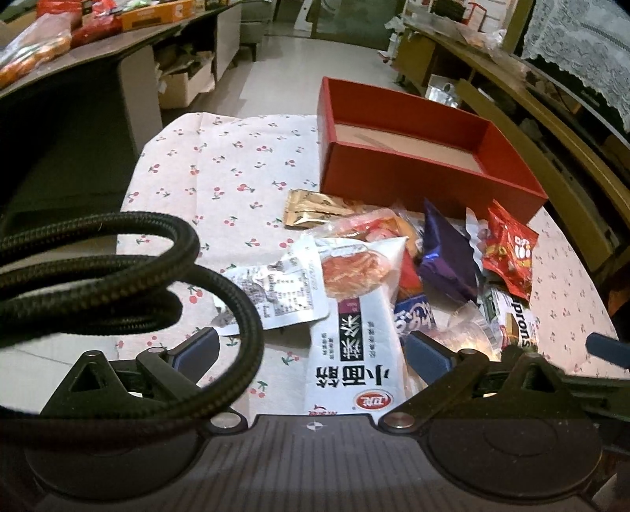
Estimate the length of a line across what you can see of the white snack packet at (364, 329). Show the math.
Physical size ≈ 5.2 cm
Edge pixels: (310, 329), (395, 329)
Apparent size = 395 - 310 = 85 px
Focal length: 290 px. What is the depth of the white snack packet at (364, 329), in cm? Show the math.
Depth = focal length · physical size / apparent size = 290 · 5.2 / 85 = 17.7 cm
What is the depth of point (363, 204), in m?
0.296
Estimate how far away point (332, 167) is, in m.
0.260
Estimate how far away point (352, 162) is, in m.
0.255
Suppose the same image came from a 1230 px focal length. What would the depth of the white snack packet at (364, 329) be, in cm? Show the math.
Depth = focal length · physical size / apparent size = 1230 · 5.2 / 85 = 75.2 cm
